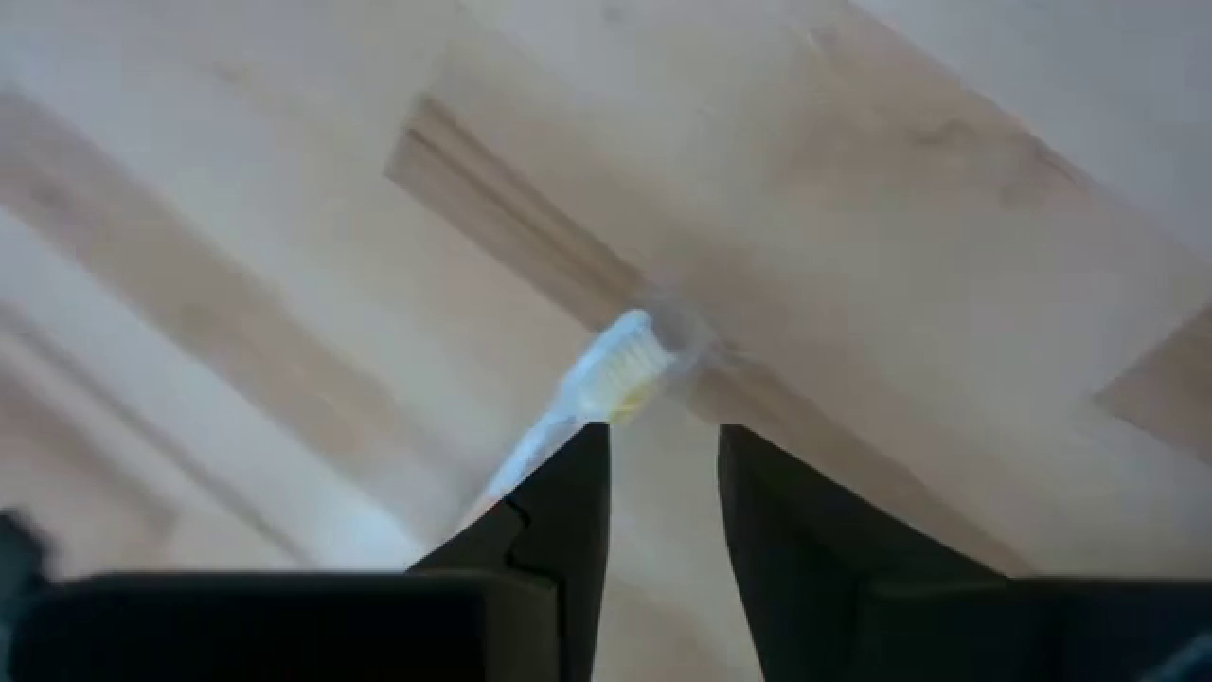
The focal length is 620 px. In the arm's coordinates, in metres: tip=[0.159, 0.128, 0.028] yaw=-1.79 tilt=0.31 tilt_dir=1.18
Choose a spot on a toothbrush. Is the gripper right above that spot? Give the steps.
Toothbrush: pixel (616, 377)
Where the gripper would land: (705, 369)
Error right in the picture ≈ -0.022 m
Error up in the picture ≈ -0.003 m
Picture right, in the arm's axes = (cos(yaw), sin(yaw)) = (cos(-1.79), sin(-1.79)) = (-0.217, -0.976)
Picture up, in the arm's axes = (-sin(yaw), cos(yaw)) = (0.976, -0.217)
Move = error right * picture right + error up * picture up = -0.022 * (-0.217, -0.976) + (-0.003) * (0.976, -0.217) = (0.002, 0.022) m
New position = tip + move = (0.159, 0.128) + (0.002, 0.022) = (0.161, 0.150) m
Distance to move = sqrt(0.002^2 + 0.022^2) = 0.022 m
Lined up (within 0.02 m)? 0.022 >= 0.02, so no
